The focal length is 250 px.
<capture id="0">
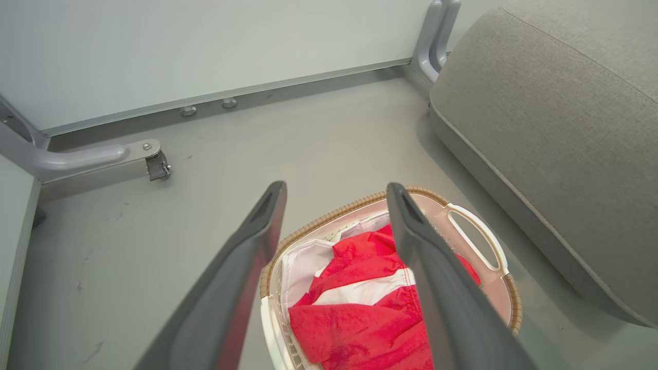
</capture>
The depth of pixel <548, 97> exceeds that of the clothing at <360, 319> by 85 millimetres.
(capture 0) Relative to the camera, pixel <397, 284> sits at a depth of 301 millimetres.
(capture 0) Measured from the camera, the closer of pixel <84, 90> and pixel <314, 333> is pixel <314, 333>.
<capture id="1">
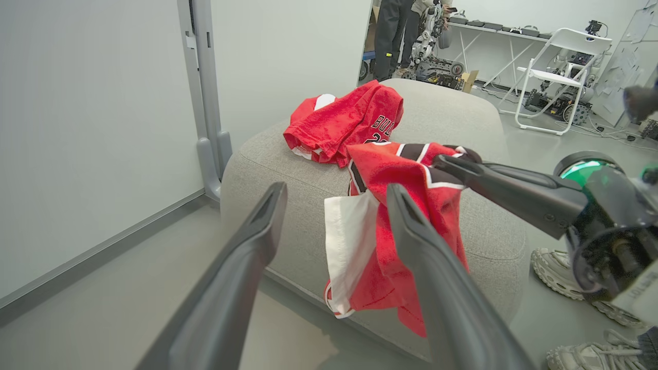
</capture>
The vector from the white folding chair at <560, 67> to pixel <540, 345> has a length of 3141 millimetres.
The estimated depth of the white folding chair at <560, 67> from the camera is 2491 millimetres.
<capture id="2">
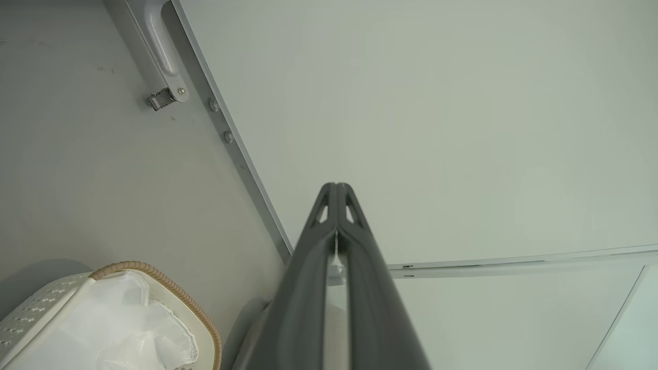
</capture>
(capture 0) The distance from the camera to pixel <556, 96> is 346 millimetres.
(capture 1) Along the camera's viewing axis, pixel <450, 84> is 2558 millimetres out.
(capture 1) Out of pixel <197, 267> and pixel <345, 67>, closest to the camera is pixel <197, 267>.
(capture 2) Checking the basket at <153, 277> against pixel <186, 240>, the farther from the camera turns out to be pixel <186, 240>.
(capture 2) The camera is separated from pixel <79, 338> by 315 millimetres.
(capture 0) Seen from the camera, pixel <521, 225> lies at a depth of 464 millimetres.
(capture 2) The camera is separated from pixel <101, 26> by 453 millimetres.
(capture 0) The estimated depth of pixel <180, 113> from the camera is 644 millimetres.
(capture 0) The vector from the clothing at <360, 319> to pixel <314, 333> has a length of 55 millimetres.
